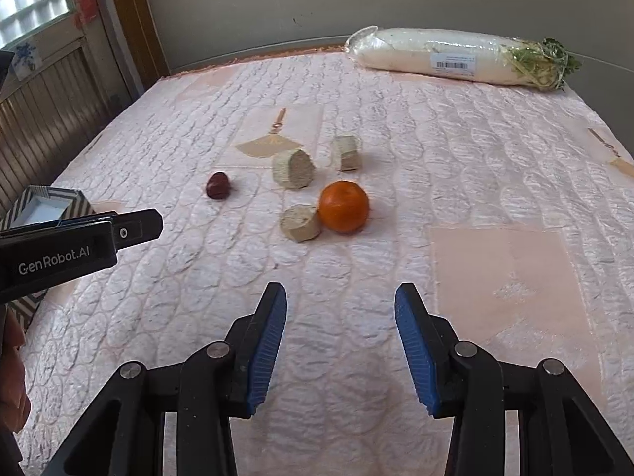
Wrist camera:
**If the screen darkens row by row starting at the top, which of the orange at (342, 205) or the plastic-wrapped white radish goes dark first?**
the plastic-wrapped white radish

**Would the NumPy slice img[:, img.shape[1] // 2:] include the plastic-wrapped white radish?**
yes

